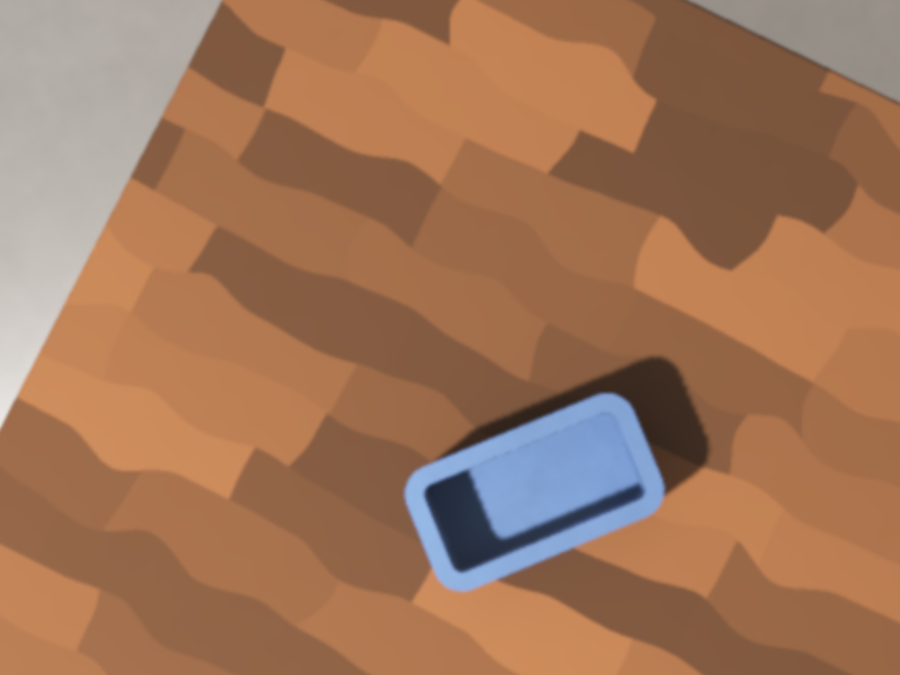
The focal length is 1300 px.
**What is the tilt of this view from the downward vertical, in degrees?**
6°

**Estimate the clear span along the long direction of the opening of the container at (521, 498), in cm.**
9.8 cm

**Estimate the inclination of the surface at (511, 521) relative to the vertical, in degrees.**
90°

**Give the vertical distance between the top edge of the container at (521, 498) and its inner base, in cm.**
2.9 cm

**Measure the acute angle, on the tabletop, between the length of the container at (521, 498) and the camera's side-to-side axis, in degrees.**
22°

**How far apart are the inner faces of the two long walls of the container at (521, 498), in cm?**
4.4 cm

